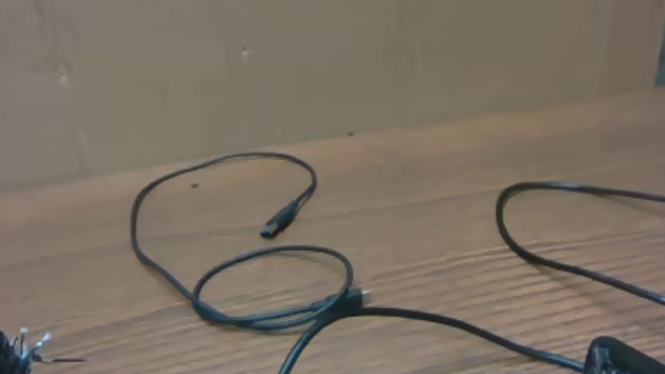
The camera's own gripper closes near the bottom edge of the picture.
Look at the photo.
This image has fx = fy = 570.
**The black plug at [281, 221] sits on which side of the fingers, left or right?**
Left.

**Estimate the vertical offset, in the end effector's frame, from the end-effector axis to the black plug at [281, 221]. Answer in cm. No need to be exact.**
Down 18 cm.

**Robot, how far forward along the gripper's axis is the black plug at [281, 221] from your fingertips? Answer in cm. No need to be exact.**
34 cm.

